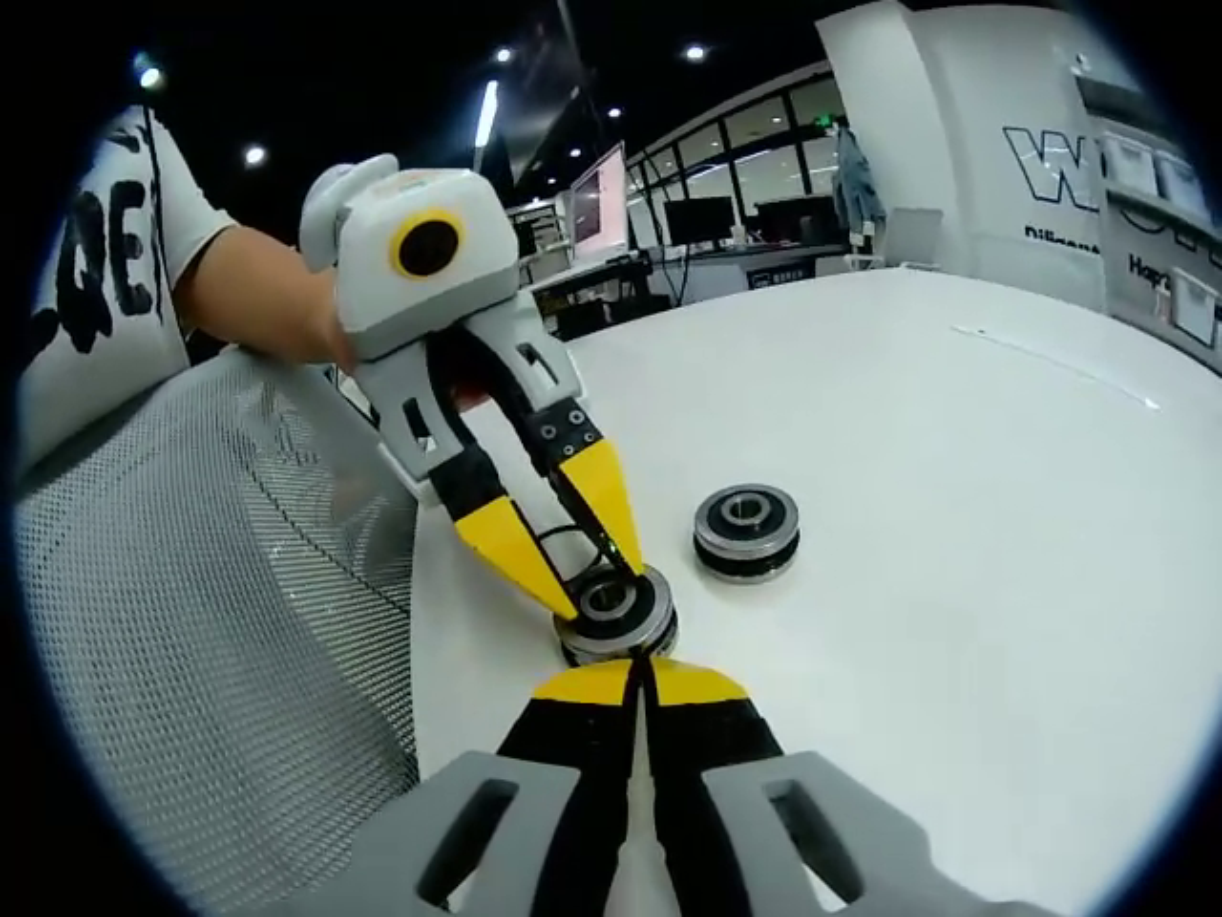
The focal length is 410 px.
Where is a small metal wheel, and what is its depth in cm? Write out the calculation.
Pixel: (745, 539)
Edges: (695, 533), (799, 533)
Size in pixels = 799 − 695 = 104 px
Physical size ≈ 4.0 cm
Distance from the camera = focal length × physical size / size in pixels = 410 × 4.0 / 104 = 15.8 cm
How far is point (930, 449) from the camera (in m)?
0.184
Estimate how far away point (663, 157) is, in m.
3.603
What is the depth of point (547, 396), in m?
0.149
